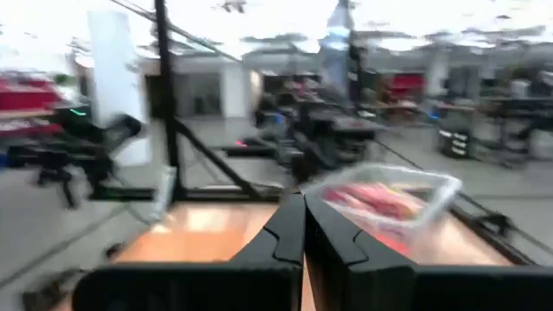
I want the one farther from the camera, point (77, 242) or point (495, 70). Seen from the camera, of point (77, 242) and point (495, 70) the further one is point (495, 70).
What's the as-the-crow-flies distance from point (493, 191) to point (44, 246) (centimeters)? Point (493, 191) and point (44, 246) sit about 452 centimeters from each other.
Length of the straight line joining point (522, 181) and point (77, 242) (centimeters)? Between point (522, 181) and point (77, 242), the distance is 491 centimeters.
From the camera's point of view, is point (44, 246) or point (493, 191) farther away? Given point (493, 191) and point (44, 246), the farther one from the lens is point (493, 191).
Judging from the image, how far is point (238, 179) from point (298, 30) (centimeters)? The real-world distance between point (238, 179) and point (298, 30) is approximately 469 centimeters.
Point (238, 179) is how far from the camera (centimeters)? The estimated depth of point (238, 179) from the camera is 81 centimeters.
Point (522, 181) and point (298, 30): which is further from the camera? When point (522, 181) and point (298, 30) are compared by camera distance, the farther is point (298, 30).
